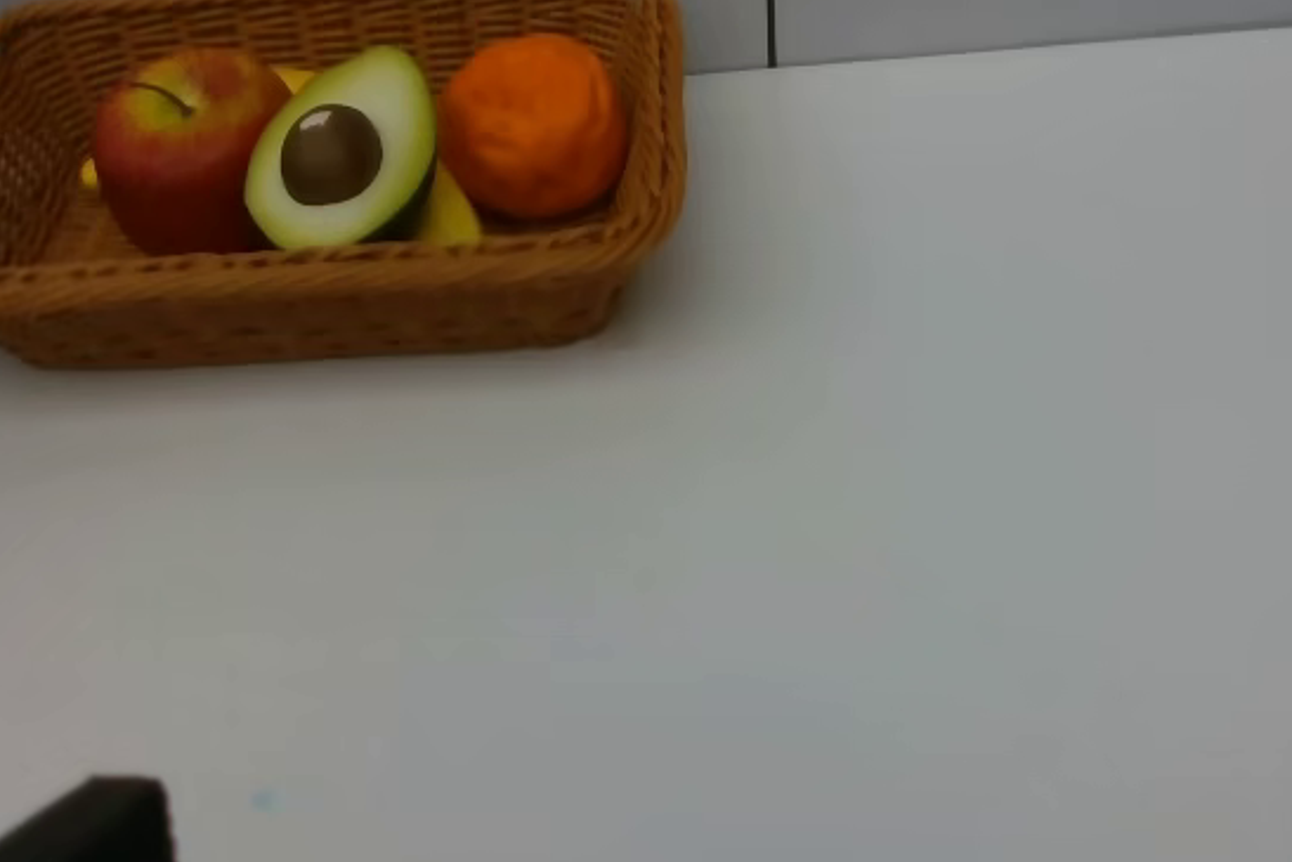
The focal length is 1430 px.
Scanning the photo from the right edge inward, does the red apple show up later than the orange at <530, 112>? yes
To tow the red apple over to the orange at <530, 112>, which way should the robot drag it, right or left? right
